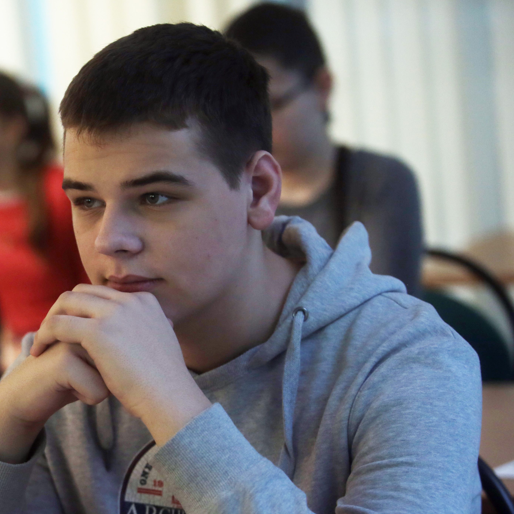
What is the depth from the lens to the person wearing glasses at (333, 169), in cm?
356.2
